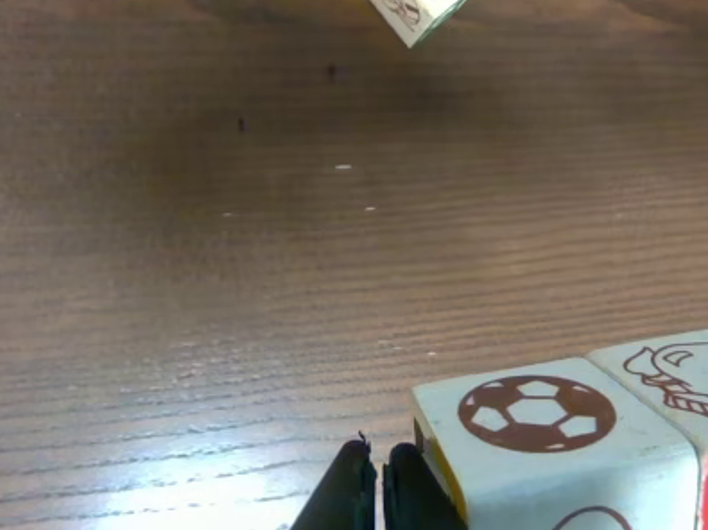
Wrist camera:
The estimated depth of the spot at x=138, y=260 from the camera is nineteen centimetres.
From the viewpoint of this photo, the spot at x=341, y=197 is twenty-one centimetres away.
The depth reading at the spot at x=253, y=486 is twenty centimetres.
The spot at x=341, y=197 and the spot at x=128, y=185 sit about seven centimetres from each other.
